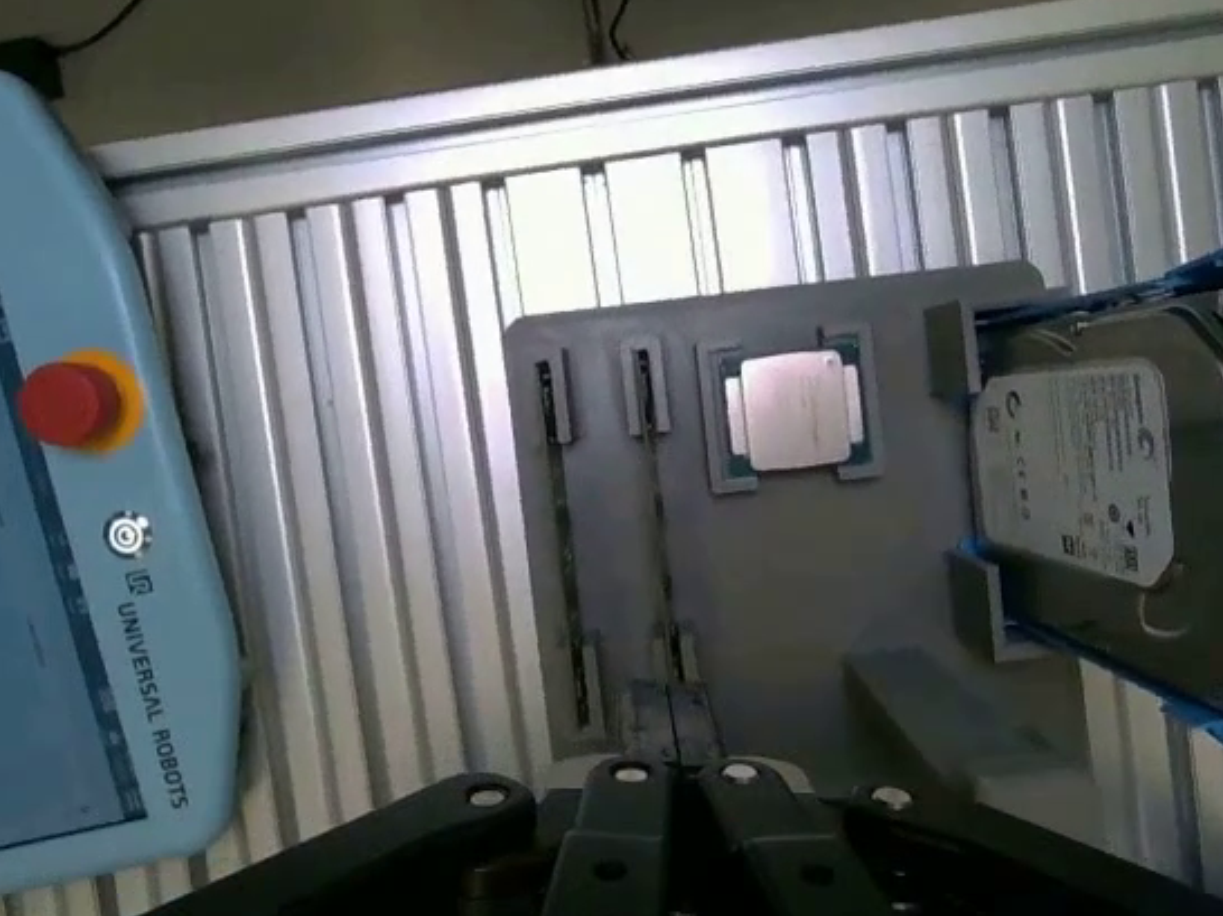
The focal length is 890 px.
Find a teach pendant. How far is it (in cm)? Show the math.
Pixel: (19, 520)
Endpoints: (62, 131), (62, 881)
Span in the image = 881 - 131 = 750 px
Real span ~ 27.7 cm
Depth = focal length * real span / span in the image = 890 * 27.7 / 750 = 32.9 cm
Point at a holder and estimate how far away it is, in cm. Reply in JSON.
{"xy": [780, 585], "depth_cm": 34.0}
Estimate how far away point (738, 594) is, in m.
0.341
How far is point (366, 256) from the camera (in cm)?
34.7
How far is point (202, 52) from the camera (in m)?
1.190
